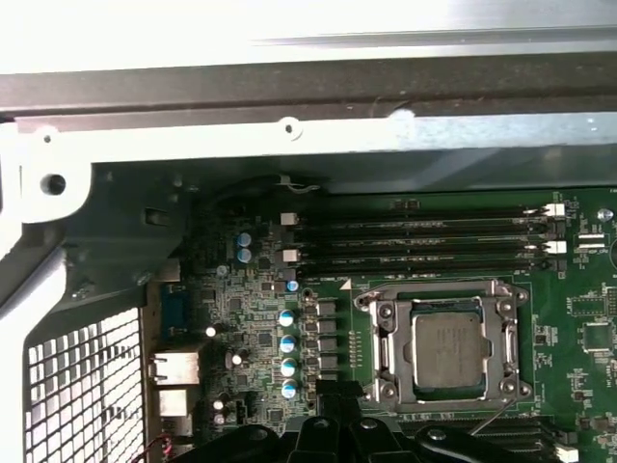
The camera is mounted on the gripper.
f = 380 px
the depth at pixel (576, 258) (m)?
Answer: 0.225 meters
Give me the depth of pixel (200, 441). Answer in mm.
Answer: 218 millimeters
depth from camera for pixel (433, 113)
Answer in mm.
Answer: 77 millimeters
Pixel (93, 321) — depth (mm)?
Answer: 150 millimeters
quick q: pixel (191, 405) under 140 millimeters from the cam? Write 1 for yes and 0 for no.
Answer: 0
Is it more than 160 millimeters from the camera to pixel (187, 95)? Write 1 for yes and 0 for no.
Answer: 0
